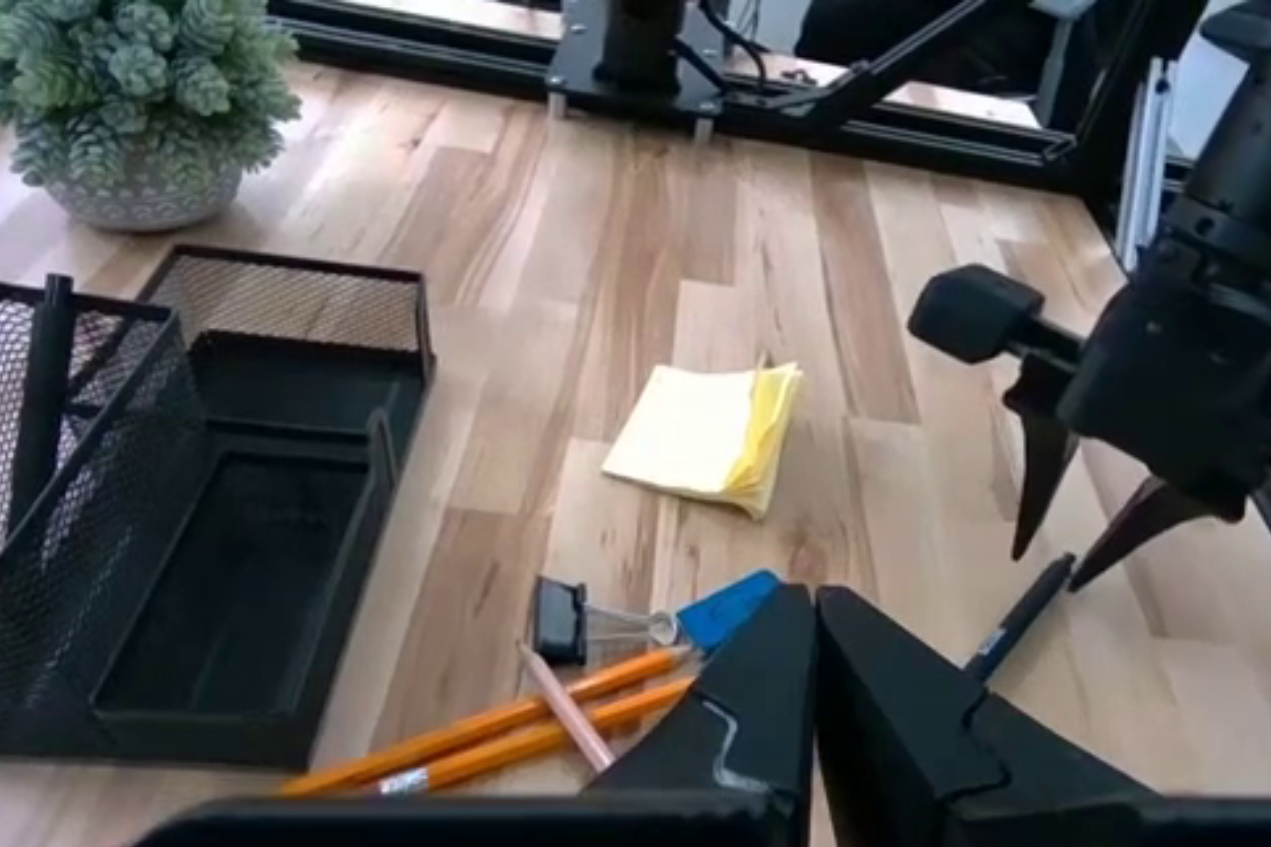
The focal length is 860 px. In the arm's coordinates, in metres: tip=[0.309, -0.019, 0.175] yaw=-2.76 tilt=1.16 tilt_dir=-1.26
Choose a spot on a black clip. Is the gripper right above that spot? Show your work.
Black clip: pixel (564, 627)
Going straight down, the gripper lands: below the image
Error right in the image: about -0.049 m
Error up in the image: about 0.121 m
Image right, in the arm's axes = (cos(yaw), sin(yaw)) = (cos(-2.76), sin(-2.76)) = (-0.928, -0.372)
Image up, in the arm's axes = (-sin(yaw), cos(yaw)) = (0.372, -0.928)
Move = error right * image right + error up * image up = -0.049 * (-0.928, -0.372) + 0.121 * (0.372, -0.928) = (0.090, -0.094) m
Target = tip + move = (0.309, -0.019) + (0.090, -0.094) = (0.399, -0.113) m
Distance to move = sqrt(0.090^2 + (-0.094)^2) = 0.130 m
Lined up (within 0.02 m)? 0.130 >= 0.02, so no
